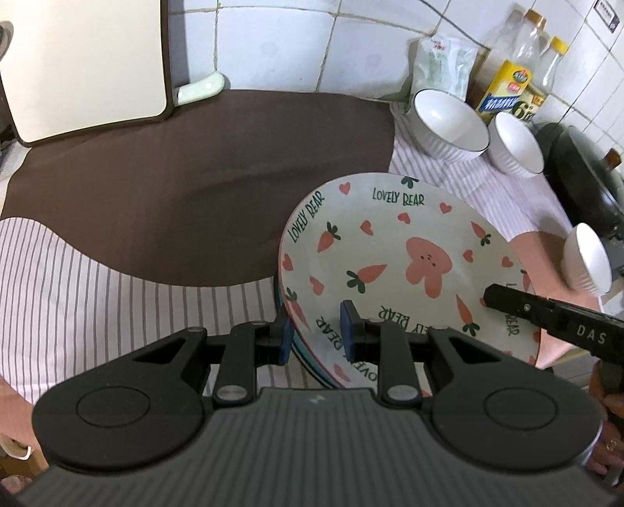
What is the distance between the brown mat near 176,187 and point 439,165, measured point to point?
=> 0.322 m.
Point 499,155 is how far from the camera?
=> 0.355 m.
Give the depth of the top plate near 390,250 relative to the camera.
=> 0.198 m.
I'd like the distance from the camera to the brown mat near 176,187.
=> 0.264 m.
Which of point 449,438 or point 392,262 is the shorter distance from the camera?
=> Point 449,438.
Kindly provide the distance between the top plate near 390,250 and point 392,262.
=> 0.009 m.
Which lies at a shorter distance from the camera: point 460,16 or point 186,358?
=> Point 186,358.
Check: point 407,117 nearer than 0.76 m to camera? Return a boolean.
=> True
